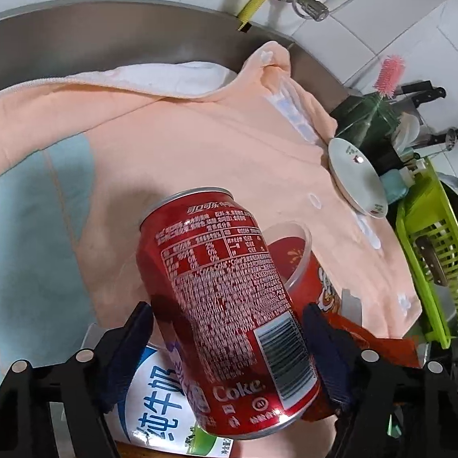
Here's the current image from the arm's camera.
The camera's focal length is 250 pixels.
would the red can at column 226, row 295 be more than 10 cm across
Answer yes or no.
no

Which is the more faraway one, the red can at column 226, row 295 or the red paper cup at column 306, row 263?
red paper cup

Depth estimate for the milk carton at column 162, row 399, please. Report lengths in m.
0.116

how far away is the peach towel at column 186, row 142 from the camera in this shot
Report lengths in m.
0.256

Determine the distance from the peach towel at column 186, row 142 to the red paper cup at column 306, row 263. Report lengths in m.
0.185

